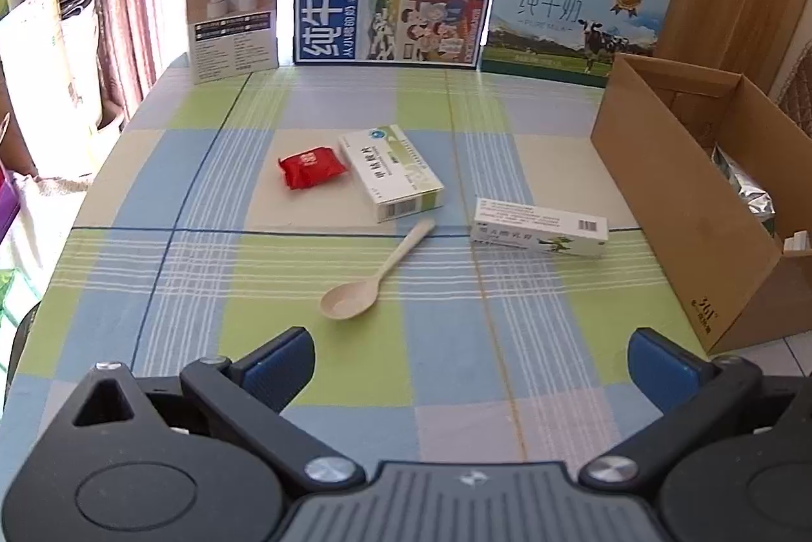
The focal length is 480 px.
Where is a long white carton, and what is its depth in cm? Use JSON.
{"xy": [539, 227], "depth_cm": 42.6}
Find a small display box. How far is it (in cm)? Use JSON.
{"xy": [231, 10], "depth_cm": 54.3}
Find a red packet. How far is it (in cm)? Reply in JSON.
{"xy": [310, 168], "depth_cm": 45.9}
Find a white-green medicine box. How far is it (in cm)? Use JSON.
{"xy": [390, 182], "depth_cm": 45.6}
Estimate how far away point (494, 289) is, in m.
0.413
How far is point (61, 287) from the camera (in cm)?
31.3
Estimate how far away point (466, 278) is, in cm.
41.7
